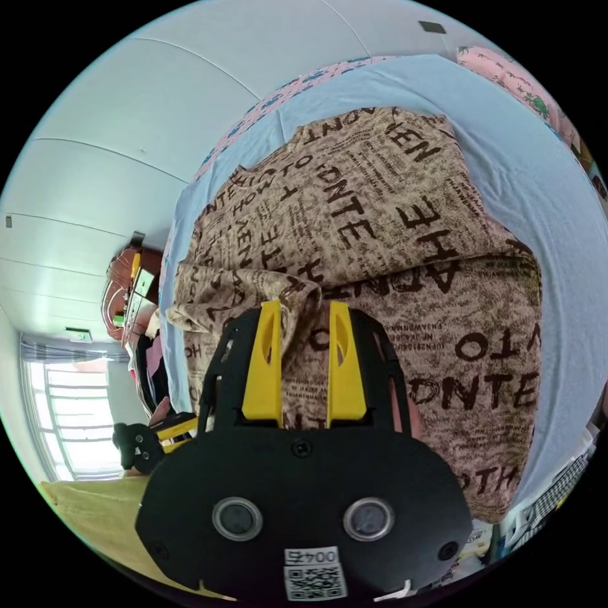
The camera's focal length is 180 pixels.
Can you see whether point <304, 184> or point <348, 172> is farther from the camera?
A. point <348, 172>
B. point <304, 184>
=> B
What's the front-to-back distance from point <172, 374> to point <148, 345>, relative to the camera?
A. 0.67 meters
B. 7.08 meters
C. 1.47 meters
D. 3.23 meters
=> A
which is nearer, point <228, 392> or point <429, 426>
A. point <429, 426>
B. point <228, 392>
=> B
